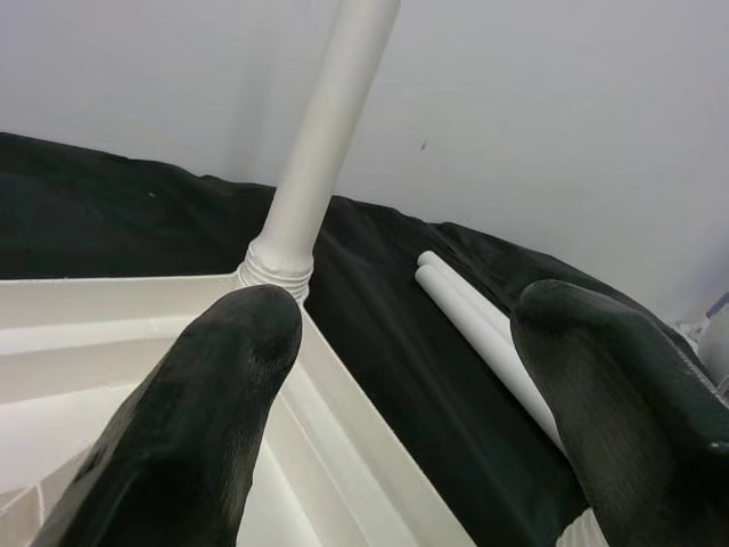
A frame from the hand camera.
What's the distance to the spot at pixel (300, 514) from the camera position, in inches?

It's roughly 10.3 inches from the lens.

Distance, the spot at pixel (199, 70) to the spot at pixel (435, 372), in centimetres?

It's about 35.8 centimetres.

